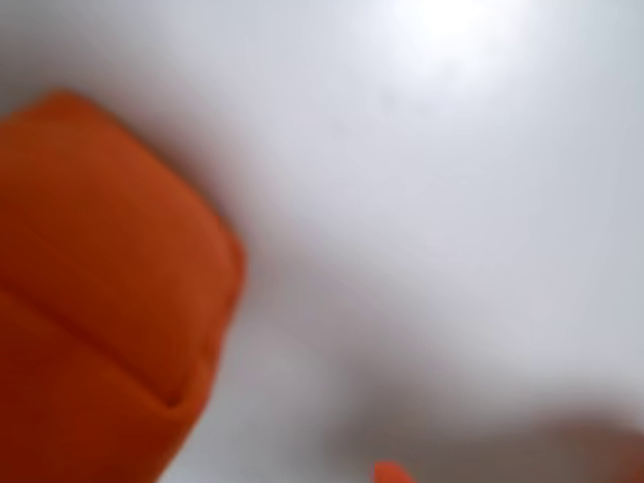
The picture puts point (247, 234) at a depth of 153 millimetres.
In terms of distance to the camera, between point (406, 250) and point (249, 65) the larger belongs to point (406, 250).
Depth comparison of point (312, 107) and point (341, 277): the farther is point (341, 277).
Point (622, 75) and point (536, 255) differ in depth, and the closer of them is point (622, 75).
